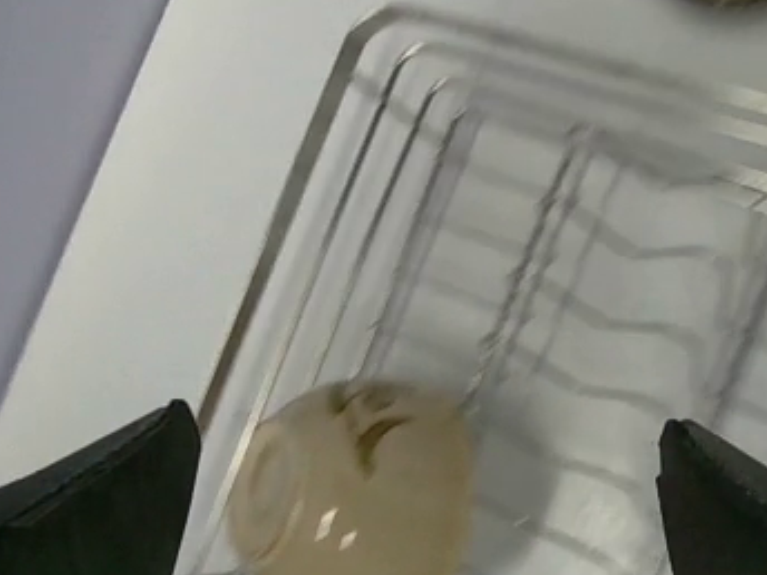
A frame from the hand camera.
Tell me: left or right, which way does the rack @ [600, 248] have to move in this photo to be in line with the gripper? Left
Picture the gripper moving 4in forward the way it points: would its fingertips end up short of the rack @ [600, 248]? Yes
